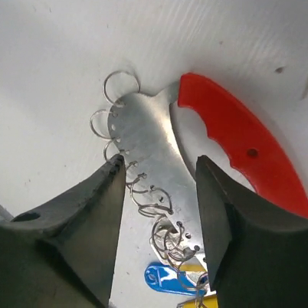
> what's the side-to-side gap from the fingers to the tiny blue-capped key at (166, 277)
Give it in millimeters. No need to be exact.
right by 3 millimeters
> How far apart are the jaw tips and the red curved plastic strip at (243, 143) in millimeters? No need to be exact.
about 53 millimeters
